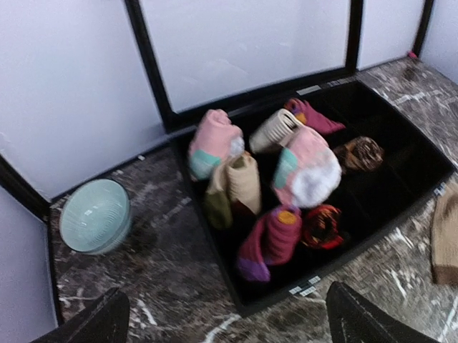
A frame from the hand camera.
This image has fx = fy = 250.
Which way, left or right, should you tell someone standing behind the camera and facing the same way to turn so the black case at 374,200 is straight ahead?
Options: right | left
right
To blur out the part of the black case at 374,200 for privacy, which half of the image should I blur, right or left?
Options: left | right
right
